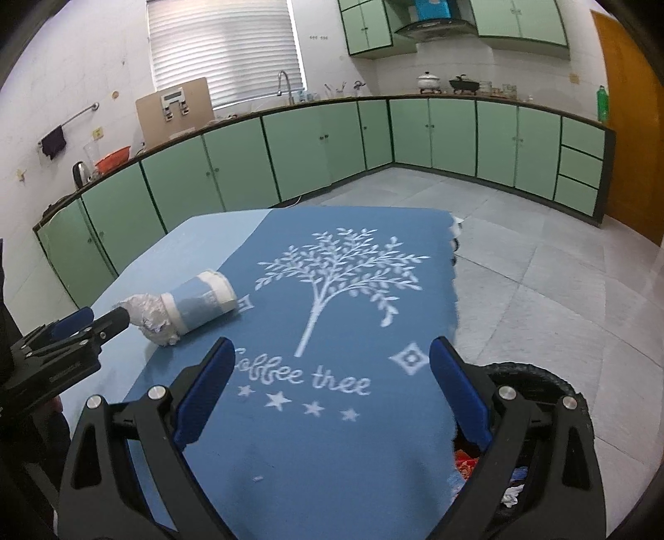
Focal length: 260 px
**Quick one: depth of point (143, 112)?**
109.2cm

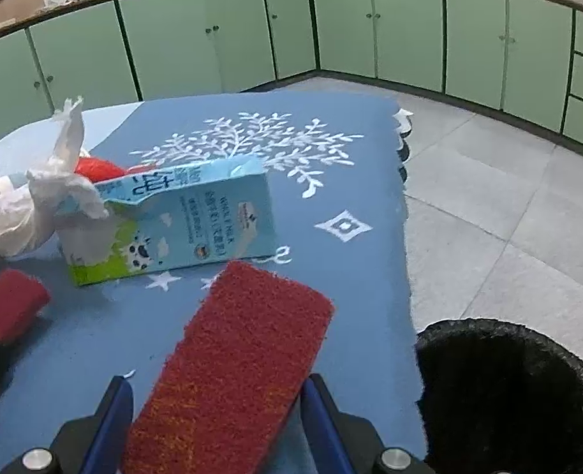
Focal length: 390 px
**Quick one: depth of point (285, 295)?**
13.1cm

